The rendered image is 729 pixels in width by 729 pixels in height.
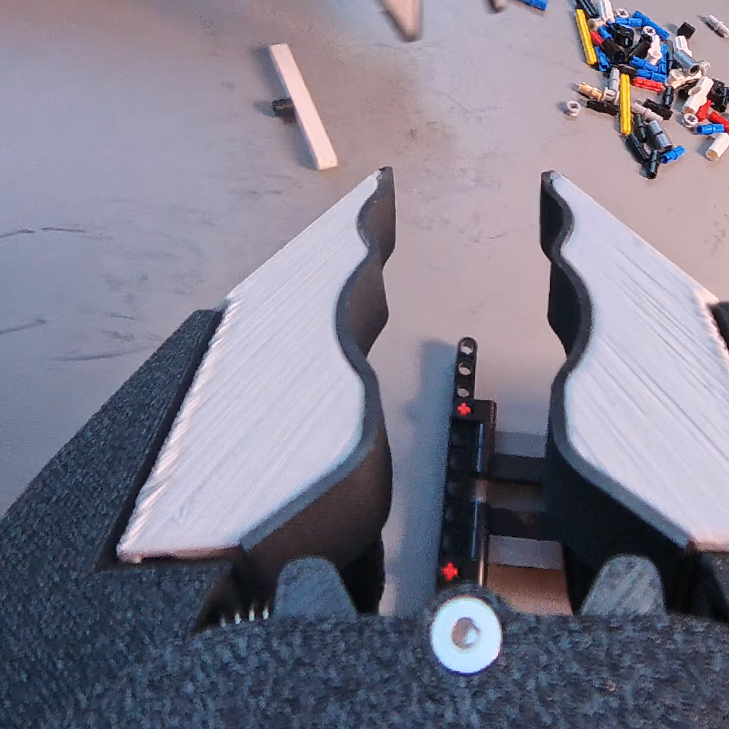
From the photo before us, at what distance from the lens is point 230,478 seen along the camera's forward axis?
7.6 centimetres

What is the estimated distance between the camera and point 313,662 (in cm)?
5.7

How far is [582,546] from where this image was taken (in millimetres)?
78

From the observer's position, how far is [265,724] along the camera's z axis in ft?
0.181

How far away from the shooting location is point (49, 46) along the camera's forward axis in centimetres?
26.8

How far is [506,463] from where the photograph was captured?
0.695 ft

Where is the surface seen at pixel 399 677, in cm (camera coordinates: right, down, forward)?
(0.4, 2.4, 5.5)

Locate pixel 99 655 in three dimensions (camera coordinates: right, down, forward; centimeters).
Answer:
(-2.2, 2.4, 6.5)

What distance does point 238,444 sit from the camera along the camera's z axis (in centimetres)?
7.9

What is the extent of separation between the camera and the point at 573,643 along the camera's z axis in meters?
0.055

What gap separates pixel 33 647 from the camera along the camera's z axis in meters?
0.067
